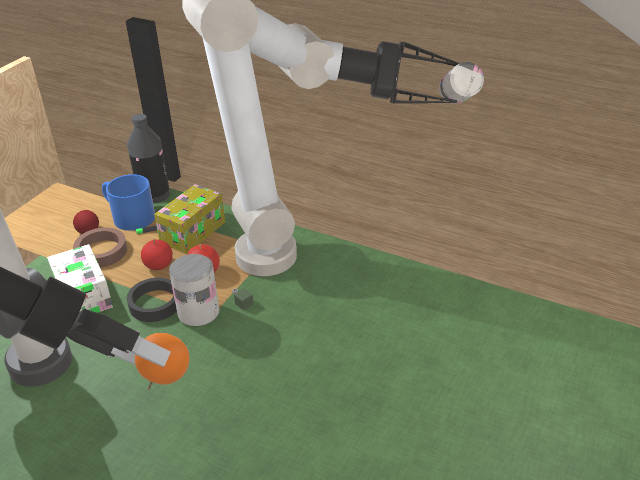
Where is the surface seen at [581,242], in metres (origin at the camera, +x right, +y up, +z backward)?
(0.993, -0.009, -2.813)

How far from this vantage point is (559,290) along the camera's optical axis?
2.600 meters

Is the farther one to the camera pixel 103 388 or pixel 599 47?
pixel 599 47

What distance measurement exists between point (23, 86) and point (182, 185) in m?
1.551

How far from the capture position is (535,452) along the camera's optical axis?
1.072 m

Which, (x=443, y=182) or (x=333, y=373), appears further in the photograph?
(x=443, y=182)

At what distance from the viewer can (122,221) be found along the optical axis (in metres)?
1.519

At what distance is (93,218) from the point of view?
1.500 m

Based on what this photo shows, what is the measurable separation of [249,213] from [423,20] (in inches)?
143.46

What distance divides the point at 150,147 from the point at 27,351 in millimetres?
524

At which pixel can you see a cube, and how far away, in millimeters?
(243, 299), 1316 millimeters

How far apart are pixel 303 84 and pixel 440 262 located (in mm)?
1511

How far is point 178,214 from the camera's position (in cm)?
144.5

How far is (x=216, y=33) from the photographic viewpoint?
1098 millimetres

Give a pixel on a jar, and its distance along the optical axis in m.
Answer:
[461,82], 1.356 m

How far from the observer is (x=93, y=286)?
4.262 feet

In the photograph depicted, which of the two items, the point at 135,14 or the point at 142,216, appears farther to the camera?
the point at 135,14

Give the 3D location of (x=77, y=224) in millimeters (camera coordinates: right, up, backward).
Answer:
(-489, 31, -1492)

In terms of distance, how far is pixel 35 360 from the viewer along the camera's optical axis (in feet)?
3.904
